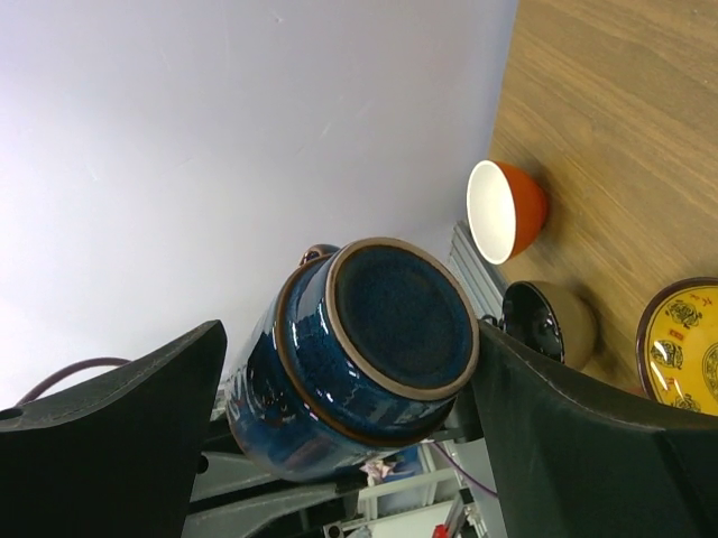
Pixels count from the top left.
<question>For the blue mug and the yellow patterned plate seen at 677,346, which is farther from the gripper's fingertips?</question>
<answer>The yellow patterned plate</answer>
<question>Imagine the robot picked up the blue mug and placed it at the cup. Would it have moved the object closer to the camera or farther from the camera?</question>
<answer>Farther</answer>
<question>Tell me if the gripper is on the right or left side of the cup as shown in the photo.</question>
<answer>Left</answer>
